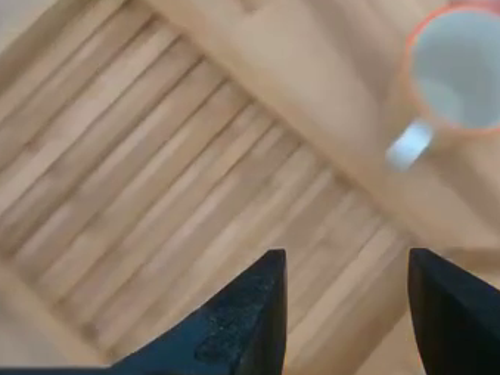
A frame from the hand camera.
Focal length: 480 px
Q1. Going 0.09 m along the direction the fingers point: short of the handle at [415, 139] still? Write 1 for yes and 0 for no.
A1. 1

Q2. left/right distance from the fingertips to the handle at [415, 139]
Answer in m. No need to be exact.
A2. 0.06 m right.

